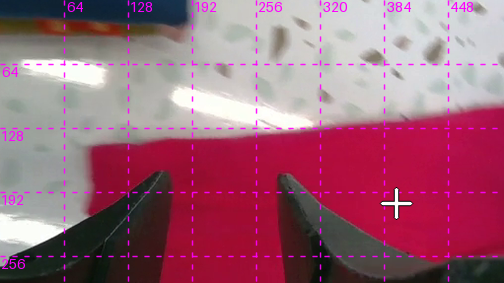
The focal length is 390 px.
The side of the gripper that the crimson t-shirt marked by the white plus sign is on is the right.
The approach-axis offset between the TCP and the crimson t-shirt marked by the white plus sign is 0.063 m.
